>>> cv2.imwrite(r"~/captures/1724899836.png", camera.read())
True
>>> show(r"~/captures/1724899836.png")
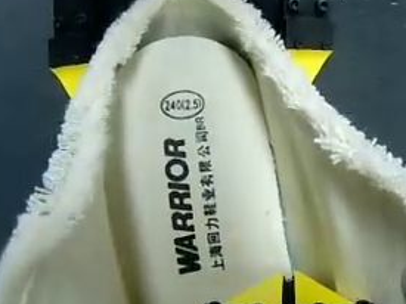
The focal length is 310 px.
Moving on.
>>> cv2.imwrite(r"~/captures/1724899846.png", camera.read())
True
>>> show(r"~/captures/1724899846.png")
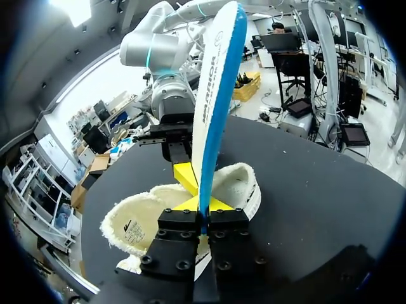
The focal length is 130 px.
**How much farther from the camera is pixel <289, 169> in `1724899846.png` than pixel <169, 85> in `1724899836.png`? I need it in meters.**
0.07 meters

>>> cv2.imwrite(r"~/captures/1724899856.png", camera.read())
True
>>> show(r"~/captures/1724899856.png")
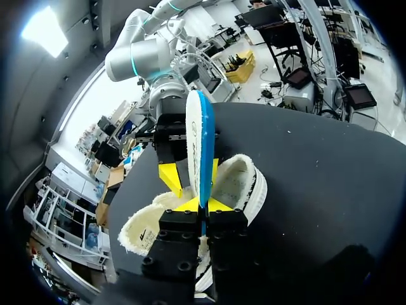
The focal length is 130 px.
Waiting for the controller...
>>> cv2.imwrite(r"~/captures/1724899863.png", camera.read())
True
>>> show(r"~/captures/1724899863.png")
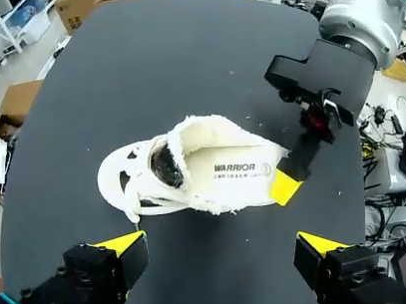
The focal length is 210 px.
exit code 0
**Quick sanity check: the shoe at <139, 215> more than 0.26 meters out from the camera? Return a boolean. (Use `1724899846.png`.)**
false

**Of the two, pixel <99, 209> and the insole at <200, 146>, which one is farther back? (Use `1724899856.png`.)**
pixel <99, 209>

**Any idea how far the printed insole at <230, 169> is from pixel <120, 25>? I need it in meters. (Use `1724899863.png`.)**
0.47 meters

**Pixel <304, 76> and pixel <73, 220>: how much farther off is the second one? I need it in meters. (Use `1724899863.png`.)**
0.09 meters

